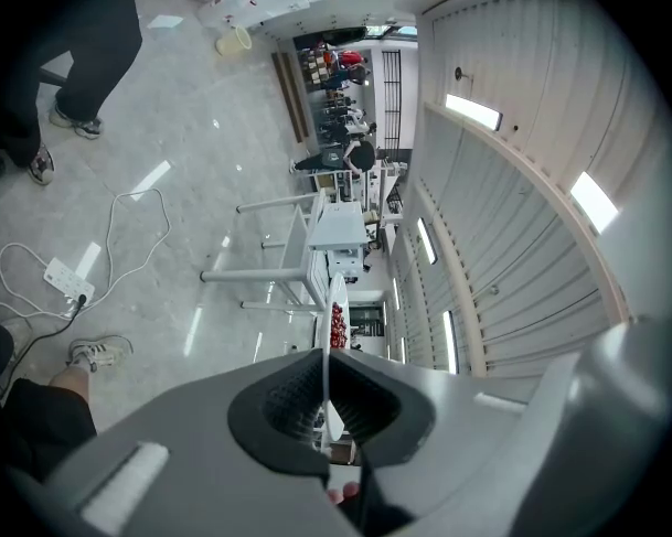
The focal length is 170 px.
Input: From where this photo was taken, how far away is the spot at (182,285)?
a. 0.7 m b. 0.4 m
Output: a
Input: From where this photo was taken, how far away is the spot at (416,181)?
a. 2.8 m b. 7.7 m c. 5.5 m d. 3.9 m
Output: d
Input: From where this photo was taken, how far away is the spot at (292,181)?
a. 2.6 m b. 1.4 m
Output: a
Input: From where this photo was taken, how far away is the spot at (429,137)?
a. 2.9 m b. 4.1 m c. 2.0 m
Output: a
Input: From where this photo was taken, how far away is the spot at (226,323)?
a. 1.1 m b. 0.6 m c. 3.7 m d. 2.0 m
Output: a
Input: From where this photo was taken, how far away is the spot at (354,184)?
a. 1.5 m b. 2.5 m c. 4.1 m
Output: c
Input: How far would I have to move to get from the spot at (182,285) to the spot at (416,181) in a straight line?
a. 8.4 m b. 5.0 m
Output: b
